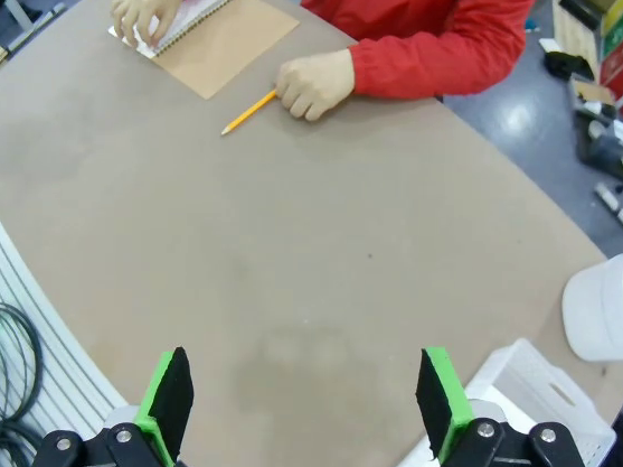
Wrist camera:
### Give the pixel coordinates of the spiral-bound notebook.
(227, 40)

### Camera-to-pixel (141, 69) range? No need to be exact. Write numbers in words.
Fifty-eight centimetres

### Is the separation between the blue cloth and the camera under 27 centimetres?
No blue cloth in view

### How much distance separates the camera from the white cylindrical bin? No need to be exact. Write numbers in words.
Thirty-six centimetres

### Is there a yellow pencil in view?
Yes

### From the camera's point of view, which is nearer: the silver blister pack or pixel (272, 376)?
Not in frame

